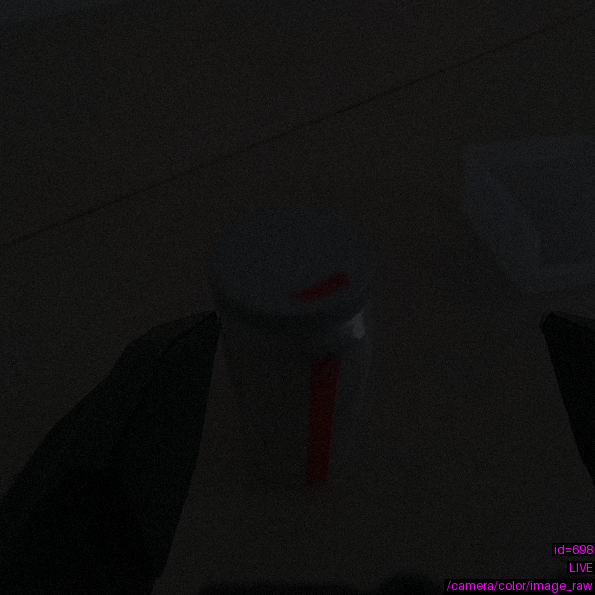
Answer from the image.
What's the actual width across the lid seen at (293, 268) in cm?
4.6cm

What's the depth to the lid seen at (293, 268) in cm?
13.5cm

